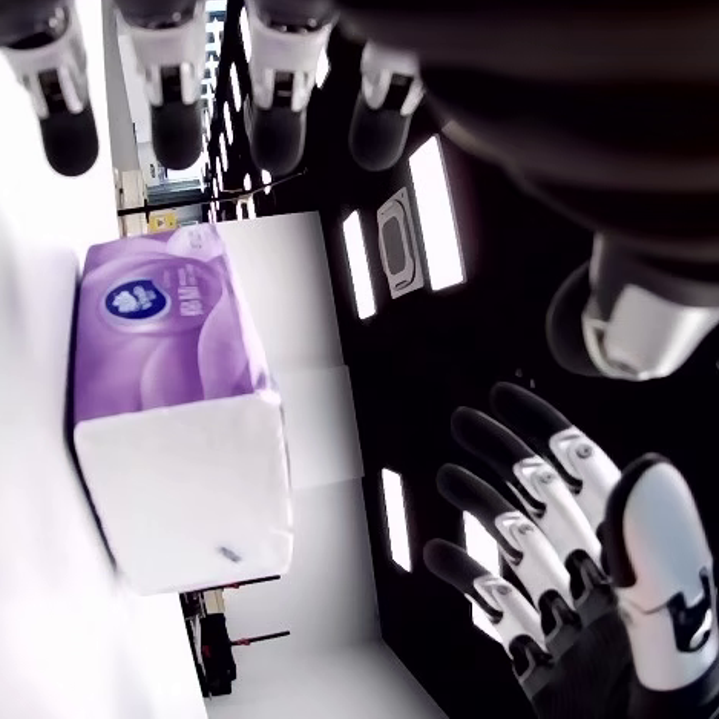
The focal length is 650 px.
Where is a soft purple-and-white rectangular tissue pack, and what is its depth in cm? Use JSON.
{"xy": [180, 430], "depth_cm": 19.6}
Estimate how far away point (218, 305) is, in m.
0.235
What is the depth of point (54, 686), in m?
0.120
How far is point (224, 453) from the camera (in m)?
0.205
